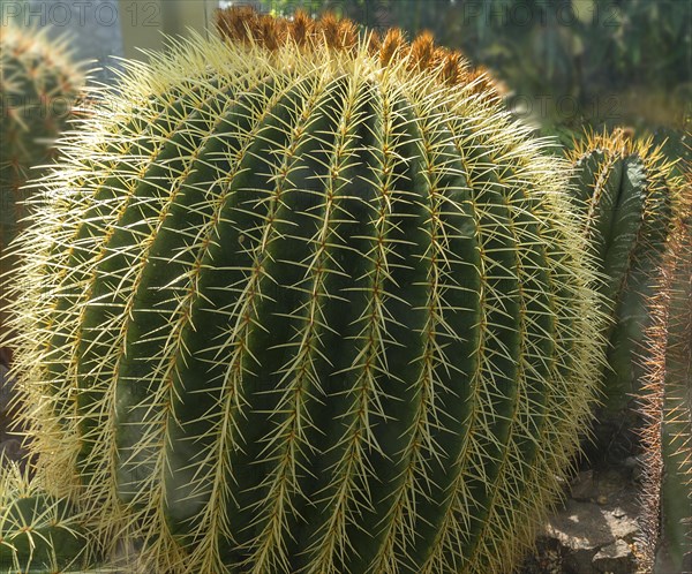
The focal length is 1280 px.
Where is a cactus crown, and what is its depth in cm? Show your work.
Pixel: (350, 43)
Endpoints: (216, 15), (502, 84)
Apparent size = sqrt((502 - 216)^2 + (84 - 15)^2) = 294 px
Real size: about 21.0 cm
Depth = focal length * real size / apparent size = 1280 * 21.0 / 294 = 91.4 cm
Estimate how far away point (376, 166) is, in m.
0.821
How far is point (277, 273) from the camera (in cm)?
80.5
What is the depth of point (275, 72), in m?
0.865
